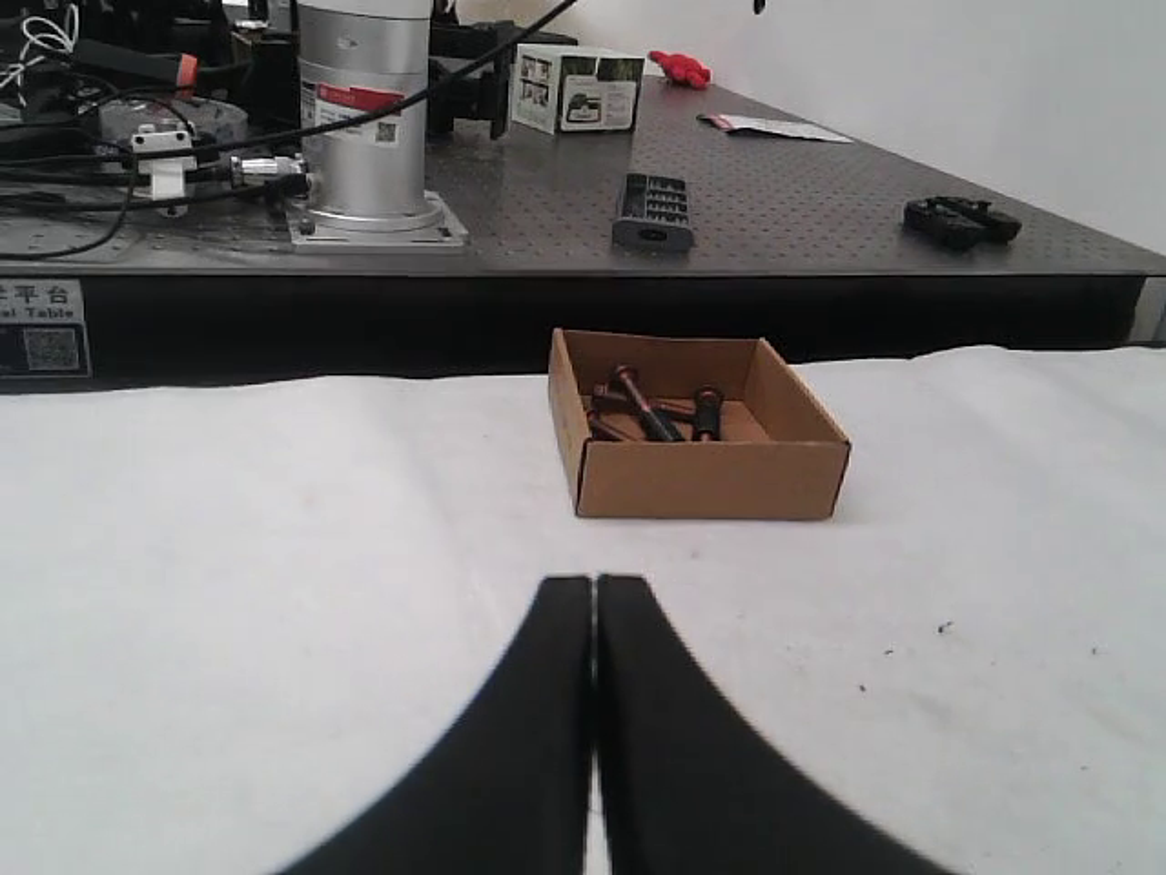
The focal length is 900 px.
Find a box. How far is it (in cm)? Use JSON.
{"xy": [702, 476], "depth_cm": 48.1}
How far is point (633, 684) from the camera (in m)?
0.088
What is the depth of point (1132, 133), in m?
0.948
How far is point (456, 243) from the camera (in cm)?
68.9
